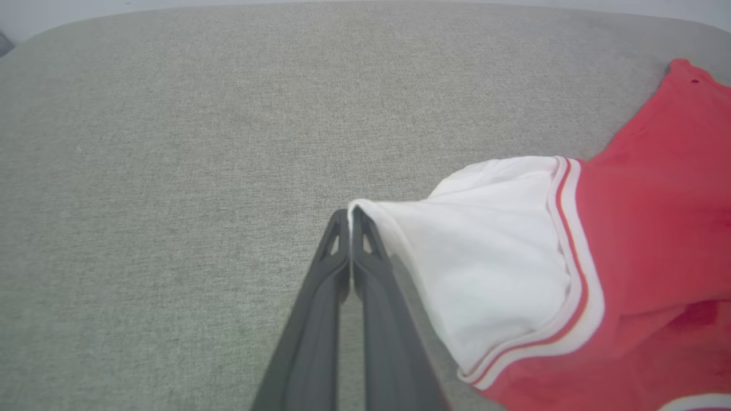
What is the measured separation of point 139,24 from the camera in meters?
0.307

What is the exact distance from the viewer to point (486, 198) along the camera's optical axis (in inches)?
6.11

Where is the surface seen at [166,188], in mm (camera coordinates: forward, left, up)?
(177, 129, 4)

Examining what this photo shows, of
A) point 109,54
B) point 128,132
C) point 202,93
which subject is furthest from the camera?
point 109,54

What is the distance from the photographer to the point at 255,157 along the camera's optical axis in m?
0.193

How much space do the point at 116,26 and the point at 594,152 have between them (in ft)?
1.656

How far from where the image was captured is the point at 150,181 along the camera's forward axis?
17.9 cm

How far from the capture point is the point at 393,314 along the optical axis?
64mm

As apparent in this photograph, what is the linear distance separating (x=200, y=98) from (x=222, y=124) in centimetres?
4.1

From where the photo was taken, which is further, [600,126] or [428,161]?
[600,126]

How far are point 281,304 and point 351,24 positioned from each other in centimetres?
29.9

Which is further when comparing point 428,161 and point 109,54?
point 109,54

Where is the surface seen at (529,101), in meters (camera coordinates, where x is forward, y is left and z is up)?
(0.240, -0.142, 0.082)

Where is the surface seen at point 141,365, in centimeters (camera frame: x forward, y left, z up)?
(12.9, 11.0, -8.4)

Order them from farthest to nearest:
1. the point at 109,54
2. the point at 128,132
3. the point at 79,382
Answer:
1. the point at 109,54
2. the point at 128,132
3. the point at 79,382

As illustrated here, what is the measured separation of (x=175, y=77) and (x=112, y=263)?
0.171m

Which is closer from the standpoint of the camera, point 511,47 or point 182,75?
point 182,75

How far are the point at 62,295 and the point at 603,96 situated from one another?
42.8 centimetres

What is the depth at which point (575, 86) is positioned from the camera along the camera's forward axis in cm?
25.7

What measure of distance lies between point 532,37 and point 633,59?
0.115m

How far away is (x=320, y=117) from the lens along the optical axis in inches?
8.52

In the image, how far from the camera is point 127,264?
15.1cm

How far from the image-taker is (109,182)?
17.8cm
